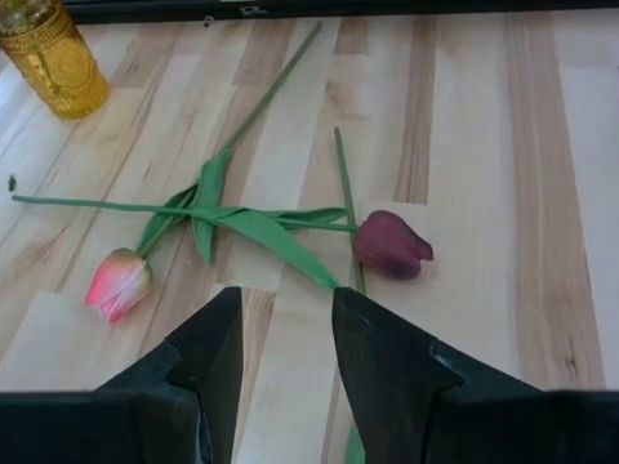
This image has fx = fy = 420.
Excluding the object nearer the left edge of the view, which one remains, the dark red tulip at 392,242 or the pink tulip at 119,284?
The dark red tulip
If motion from the pink tulip at 119,284's position to the dark red tulip at 392,242's position continued one more equal step, would it end up to the right or left of the dark red tulip at 392,242?
Right
